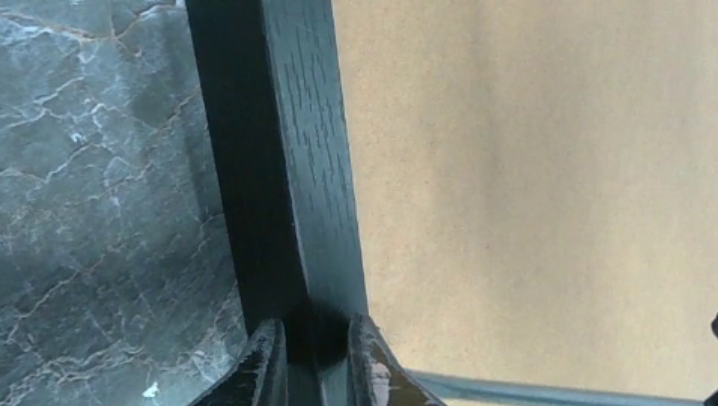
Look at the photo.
Guess how far the surface at x=542, y=229 is from the lens. No need to be exact.

I'd estimate 0.23 meters.

How far from the camera would you say the surface at x=655, y=327 is? No need to be exact.

Looks like 0.33 meters.

Which is nearer to the camera, would you say: the surface at x=673, y=306 or the surface at x=294, y=184?

The nearer one is the surface at x=294, y=184.

